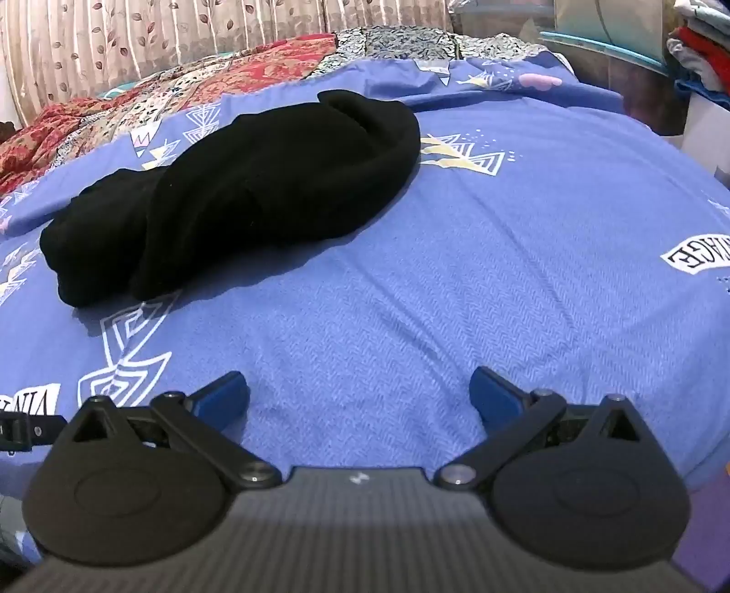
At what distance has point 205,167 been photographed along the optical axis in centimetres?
17.8

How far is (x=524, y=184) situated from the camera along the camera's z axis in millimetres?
253

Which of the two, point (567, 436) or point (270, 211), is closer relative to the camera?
point (567, 436)

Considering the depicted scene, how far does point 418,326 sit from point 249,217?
11.6 cm

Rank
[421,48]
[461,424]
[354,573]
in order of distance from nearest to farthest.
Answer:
1. [354,573]
2. [461,424]
3. [421,48]

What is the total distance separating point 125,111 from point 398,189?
69.7cm

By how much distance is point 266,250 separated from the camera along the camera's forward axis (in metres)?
0.227

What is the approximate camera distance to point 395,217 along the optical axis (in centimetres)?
23.5

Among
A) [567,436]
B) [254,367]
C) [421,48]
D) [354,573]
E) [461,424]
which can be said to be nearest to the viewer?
[354,573]

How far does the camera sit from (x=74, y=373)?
0.540ft

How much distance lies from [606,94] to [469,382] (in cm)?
64.2

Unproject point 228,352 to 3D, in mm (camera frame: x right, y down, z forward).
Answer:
(-68, 32, 165)

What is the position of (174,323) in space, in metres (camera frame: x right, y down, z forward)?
(-0.114, 0.020, 0.188)

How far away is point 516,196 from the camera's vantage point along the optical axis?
23.8cm

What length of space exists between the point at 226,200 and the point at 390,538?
0.184m

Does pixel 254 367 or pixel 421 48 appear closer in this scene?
pixel 254 367

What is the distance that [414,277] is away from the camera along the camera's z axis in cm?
18.5

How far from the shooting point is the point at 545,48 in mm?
575

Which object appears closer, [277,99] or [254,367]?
[254,367]

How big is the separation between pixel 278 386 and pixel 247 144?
0.142 metres

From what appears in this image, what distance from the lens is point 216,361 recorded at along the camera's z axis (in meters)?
0.162

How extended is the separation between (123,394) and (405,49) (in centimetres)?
78.0

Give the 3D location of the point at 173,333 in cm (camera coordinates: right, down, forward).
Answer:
(-11.1, 2.6, 18.3)
